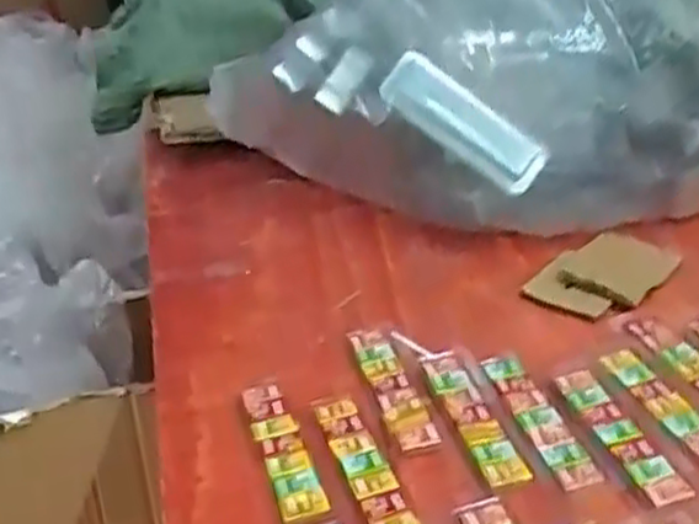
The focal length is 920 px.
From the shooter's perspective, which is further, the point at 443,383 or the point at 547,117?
the point at 547,117

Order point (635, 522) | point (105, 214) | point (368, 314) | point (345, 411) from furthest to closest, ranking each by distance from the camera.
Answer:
1. point (105, 214)
2. point (368, 314)
3. point (345, 411)
4. point (635, 522)

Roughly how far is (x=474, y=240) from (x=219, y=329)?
228 mm

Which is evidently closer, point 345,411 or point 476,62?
point 345,411

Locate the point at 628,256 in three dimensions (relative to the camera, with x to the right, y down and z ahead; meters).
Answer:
(0.223, -0.004, 0.734)

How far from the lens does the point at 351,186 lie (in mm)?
844

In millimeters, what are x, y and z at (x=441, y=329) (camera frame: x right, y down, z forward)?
(70, 51, 704)

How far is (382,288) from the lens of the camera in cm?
72.3

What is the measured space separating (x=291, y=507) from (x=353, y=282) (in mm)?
246

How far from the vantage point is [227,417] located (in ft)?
1.90

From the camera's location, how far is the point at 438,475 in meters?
0.52

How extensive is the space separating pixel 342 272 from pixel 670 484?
29.9cm

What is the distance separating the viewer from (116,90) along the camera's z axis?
1.06m

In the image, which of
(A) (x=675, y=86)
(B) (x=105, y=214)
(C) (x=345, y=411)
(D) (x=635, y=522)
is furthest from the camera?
(B) (x=105, y=214)

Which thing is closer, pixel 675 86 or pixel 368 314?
pixel 368 314

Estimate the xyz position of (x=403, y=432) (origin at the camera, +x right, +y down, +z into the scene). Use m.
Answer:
(0.032, 0.102, 0.551)

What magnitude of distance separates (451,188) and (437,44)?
133mm

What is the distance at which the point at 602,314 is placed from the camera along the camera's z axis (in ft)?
2.18

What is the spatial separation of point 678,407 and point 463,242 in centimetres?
25.6

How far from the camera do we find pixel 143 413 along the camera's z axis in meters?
0.71

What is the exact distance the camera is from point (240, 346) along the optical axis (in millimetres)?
669

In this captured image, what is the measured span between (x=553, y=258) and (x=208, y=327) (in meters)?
0.27

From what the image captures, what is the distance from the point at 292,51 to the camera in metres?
0.79
